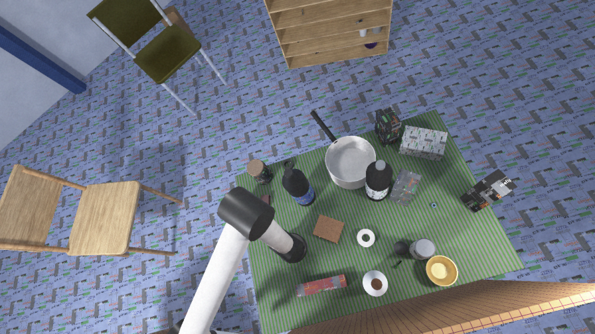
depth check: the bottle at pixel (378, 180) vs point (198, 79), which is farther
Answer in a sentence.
Of the bottle at pixel (378, 180) and point (198, 79), the one farther from the camera is point (198, 79).
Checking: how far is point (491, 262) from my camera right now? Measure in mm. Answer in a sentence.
Point (491, 262) lies at roughly 976 millimetres from the camera.
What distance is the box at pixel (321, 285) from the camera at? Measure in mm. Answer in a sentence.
In this image, the depth of the box at pixel (321, 285) is roughly 1033 millimetres.
